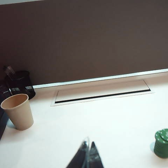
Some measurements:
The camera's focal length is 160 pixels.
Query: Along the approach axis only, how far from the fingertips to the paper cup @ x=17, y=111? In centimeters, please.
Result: approximately 29.1 centimeters
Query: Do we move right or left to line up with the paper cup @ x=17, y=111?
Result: left
